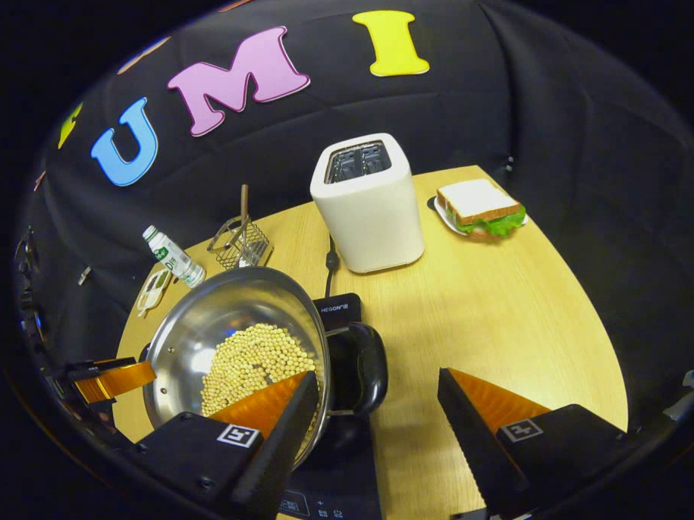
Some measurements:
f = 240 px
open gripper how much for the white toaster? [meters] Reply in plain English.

For the white toaster, the width is 0.118 m.

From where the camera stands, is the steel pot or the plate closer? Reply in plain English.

Between the steel pot and the plate, the one closer to the camera is the steel pot.

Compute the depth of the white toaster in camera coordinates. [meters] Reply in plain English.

From the look of it, the white toaster is 0.270 m from the camera.

